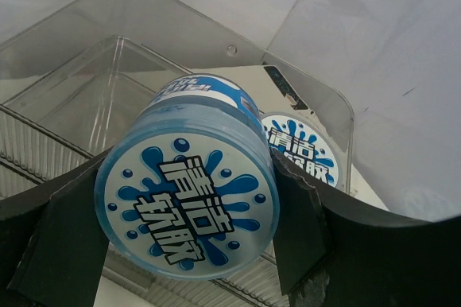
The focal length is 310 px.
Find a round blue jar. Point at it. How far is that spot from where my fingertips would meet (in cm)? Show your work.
Where the fingertips would meet: pixel (193, 155), depth ≈ 14.9 cm
Round blue jar: pixel (187, 201), depth ≈ 11.2 cm
Ahead = object depth - fingertip depth = 11.2 - 14.9 = -3.7 cm
Right of the fingertips ≈ 0.0 cm
Down from the fingertips ≈ 1.2 cm
Straight-line distance = √(ahead² + right² + down²) = √((-3.7)² + 0.0² + 1.2²) = 3.9 cm
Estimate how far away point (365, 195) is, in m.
0.456
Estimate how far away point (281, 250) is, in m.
0.118
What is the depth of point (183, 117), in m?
0.108
